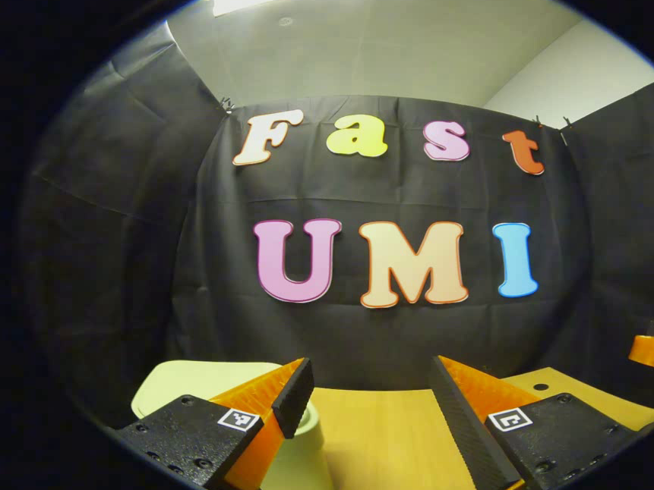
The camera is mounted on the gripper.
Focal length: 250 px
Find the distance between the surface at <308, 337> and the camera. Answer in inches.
Somewhere near 28.3 in.
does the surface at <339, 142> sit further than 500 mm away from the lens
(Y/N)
Y
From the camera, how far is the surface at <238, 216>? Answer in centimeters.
It's about 83.1 cm away.
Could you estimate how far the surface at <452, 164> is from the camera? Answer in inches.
About 28.6 in from the camera.
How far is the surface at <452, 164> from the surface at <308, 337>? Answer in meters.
~0.832 m
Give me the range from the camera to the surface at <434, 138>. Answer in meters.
The surface at <434, 138> sits about 0.764 m away.
